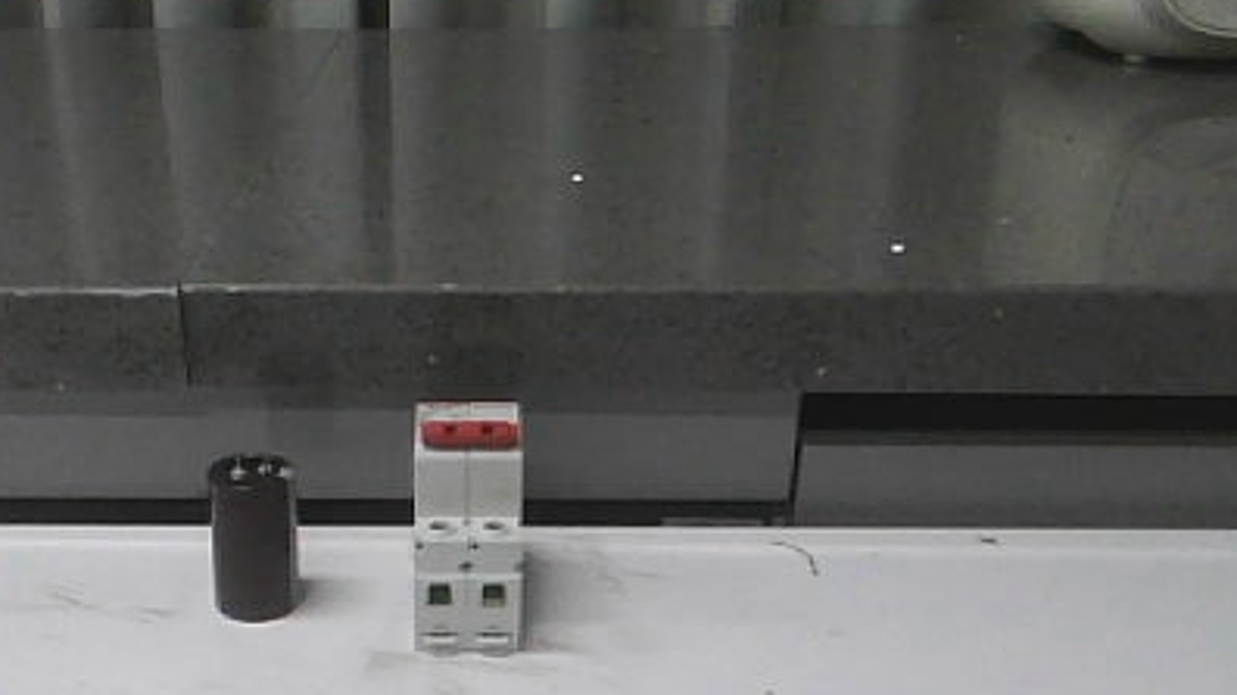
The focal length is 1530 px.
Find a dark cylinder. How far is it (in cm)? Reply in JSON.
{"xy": [247, 537], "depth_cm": 51.1}
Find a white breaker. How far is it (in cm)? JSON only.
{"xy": [468, 531], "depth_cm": 48.9}
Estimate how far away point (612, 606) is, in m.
0.531
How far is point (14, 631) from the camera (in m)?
0.524
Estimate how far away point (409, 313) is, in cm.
55.3
